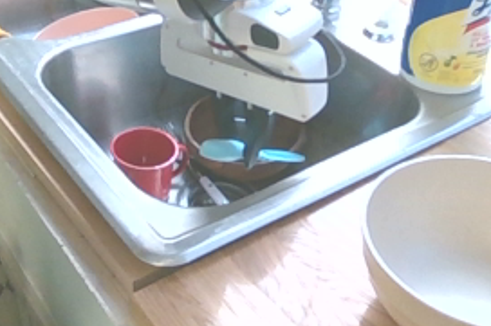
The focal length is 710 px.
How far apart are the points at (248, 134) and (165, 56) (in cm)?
12.9
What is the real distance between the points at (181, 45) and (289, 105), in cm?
14.6
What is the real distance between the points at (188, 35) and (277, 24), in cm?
12.4
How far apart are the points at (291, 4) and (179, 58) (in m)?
0.151
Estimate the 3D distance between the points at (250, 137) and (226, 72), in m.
0.082
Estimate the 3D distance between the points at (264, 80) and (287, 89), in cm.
2.8
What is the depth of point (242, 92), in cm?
74.4
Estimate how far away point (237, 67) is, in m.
0.732
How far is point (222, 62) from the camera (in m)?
0.742
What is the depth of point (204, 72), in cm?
76.9
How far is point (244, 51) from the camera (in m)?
0.710
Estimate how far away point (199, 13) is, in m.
0.591
